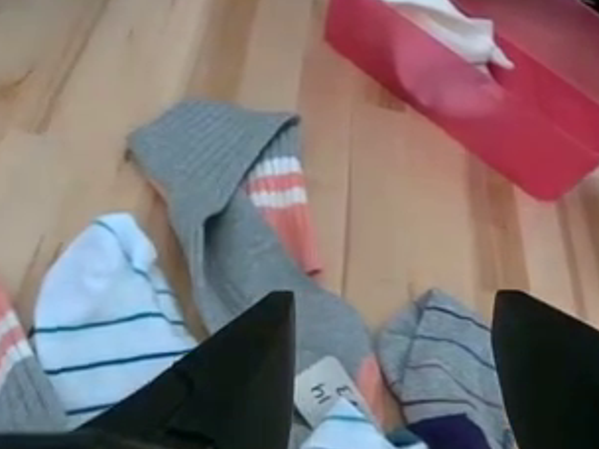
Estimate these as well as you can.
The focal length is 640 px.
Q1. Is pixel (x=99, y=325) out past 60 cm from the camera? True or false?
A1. False.

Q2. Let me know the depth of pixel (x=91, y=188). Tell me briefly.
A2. 38.9 cm from the camera.

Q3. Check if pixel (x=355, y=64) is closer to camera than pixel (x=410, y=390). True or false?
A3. False.

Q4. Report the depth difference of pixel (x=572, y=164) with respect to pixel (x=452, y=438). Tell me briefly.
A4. Pixel (x=572, y=164) sits 11.0 cm further back.

